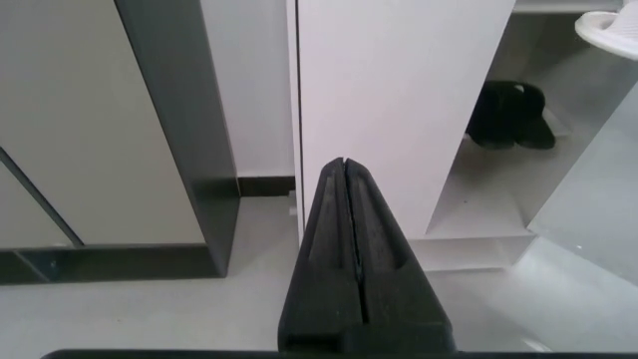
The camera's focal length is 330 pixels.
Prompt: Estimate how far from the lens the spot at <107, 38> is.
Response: 33.6 centimeters.

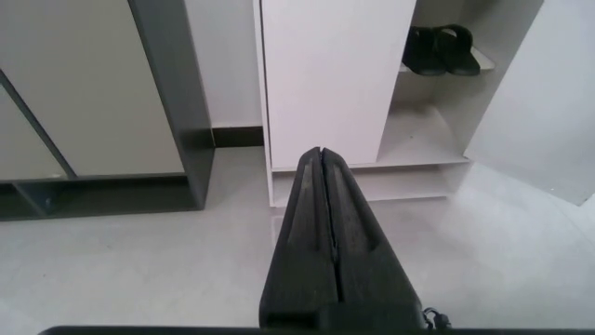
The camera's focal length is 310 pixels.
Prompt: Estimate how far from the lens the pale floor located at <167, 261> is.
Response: 62.6 centimeters.

